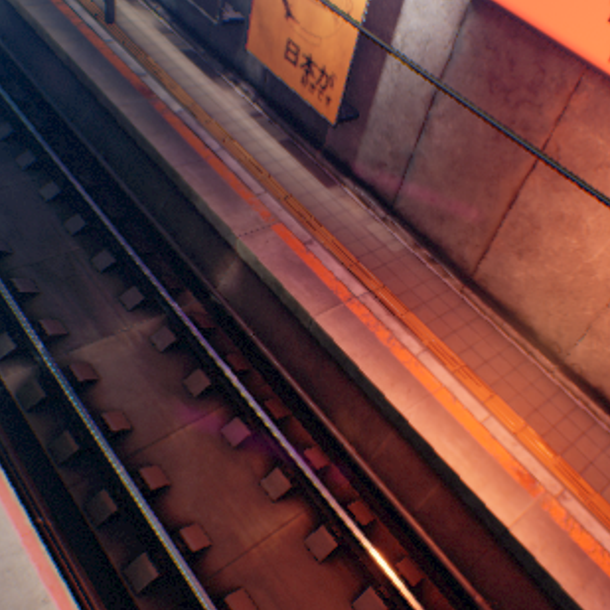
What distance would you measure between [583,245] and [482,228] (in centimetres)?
173

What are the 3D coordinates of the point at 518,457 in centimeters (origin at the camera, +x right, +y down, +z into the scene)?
(297, 210, 857)

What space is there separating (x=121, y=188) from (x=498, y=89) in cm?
742

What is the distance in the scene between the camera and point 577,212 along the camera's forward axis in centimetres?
855

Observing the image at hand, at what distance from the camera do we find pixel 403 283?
10509 mm

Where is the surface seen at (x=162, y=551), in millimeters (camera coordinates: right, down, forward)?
(-1724, 3040, 7973)

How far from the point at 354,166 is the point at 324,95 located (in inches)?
61.2

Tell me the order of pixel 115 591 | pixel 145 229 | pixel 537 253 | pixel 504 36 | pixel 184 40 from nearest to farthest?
1. pixel 115 591
2. pixel 504 36
3. pixel 537 253
4. pixel 145 229
5. pixel 184 40

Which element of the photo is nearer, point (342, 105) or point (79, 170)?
point (342, 105)

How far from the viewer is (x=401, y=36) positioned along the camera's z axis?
32.3ft

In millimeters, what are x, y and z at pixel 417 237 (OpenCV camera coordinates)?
(2037, -1204, 11149)

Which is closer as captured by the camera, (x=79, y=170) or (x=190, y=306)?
(x=190, y=306)

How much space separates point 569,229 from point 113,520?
7290 mm

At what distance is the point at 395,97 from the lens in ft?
34.1

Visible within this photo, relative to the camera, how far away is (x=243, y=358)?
10369mm

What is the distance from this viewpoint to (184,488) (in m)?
8.73

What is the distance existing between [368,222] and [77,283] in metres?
5.07

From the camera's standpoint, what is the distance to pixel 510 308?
1009 cm

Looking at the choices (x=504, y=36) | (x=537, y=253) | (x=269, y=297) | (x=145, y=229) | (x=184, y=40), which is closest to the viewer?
(x=504, y=36)

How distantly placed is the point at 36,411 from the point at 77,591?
2867mm

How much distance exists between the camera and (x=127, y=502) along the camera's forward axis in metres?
8.37

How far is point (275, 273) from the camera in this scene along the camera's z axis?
33.1ft

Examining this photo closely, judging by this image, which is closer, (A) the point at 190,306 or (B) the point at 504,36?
(B) the point at 504,36
